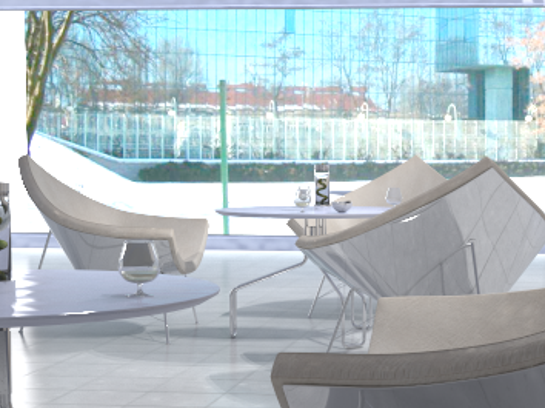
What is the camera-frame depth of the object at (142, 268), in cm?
224.2
